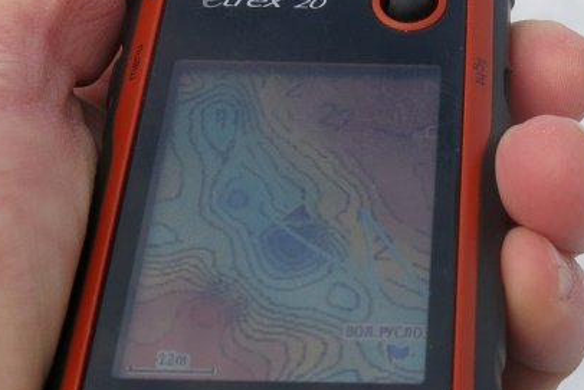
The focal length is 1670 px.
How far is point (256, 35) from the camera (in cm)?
25.0
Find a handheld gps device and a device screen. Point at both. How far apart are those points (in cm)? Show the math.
Handheld gps device: at (292, 249), depth ≈ 23.3 cm
Device screen: at (288, 225), depth ≈ 23.5 cm
Difference in the image plane ≈ 0.3 cm
Depth difference = 23.5 − 23.3 = 0.2 cm
Straight-line distance = √(difference in the image plane² + depth difference²) = √(0.3² + 0.2²) = 0.4 cm
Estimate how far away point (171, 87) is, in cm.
24.5
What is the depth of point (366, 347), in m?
0.223
